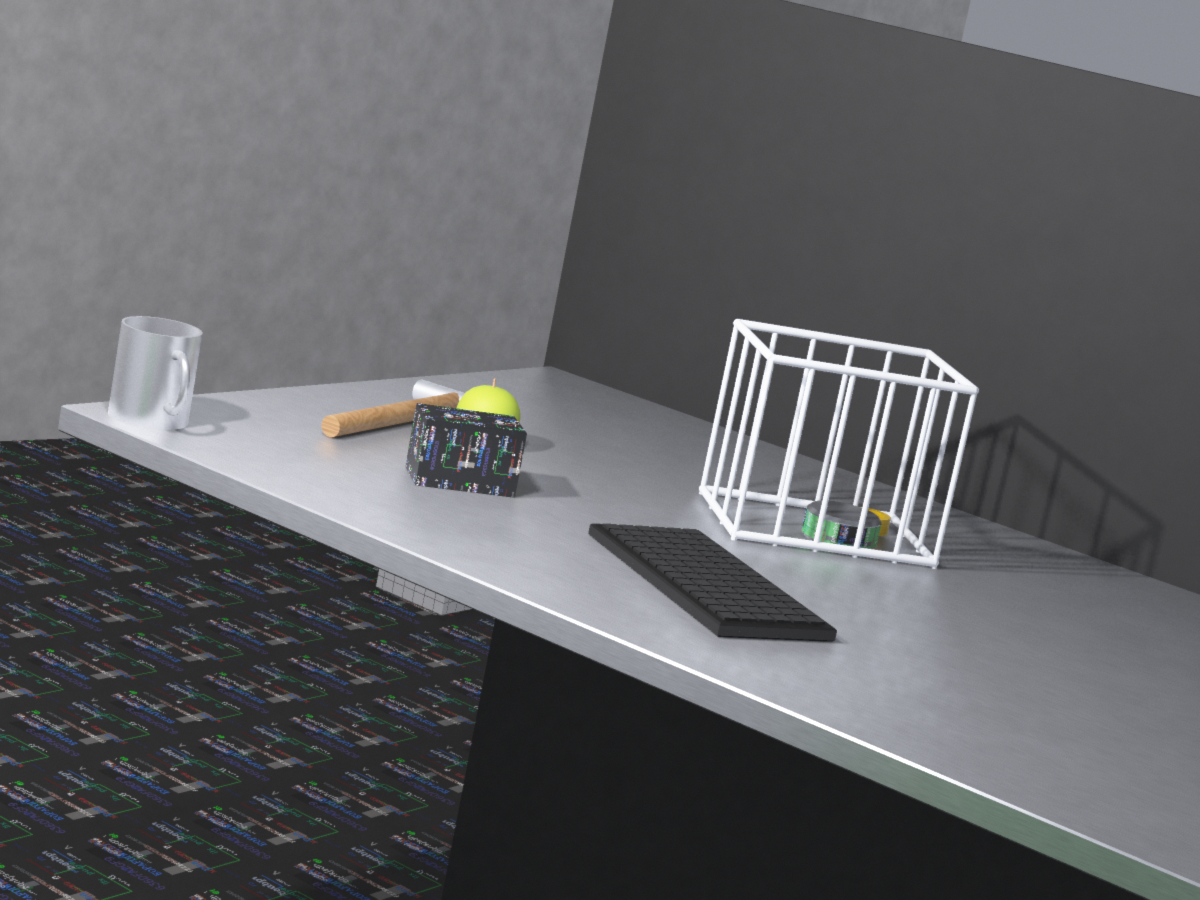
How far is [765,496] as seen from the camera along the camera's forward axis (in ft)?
9.528

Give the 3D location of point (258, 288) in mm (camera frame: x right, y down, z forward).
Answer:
(-808, -382, 5961)

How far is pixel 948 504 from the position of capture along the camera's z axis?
2.752m

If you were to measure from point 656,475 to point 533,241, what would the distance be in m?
3.688

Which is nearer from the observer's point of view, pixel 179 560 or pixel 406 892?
pixel 406 892

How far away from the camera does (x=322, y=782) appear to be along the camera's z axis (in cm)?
401.9

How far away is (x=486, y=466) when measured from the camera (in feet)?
8.863

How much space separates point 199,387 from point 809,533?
336.2 centimetres

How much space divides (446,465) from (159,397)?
317 millimetres

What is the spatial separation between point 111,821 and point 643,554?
1.475m

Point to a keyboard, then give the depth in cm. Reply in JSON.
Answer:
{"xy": [711, 583], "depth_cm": 248.3}

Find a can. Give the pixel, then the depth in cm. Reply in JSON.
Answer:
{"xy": [841, 524], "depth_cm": 275.9}

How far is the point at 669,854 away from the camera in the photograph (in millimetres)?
3366

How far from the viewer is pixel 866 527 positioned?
2.766m

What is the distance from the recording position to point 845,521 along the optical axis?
9.056 feet

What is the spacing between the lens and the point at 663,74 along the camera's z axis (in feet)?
10.750

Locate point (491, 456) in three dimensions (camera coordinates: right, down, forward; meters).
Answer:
(-0.116, 0.007, 2.700)

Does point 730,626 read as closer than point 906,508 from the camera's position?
Yes

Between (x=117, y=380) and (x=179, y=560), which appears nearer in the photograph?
(x=117, y=380)
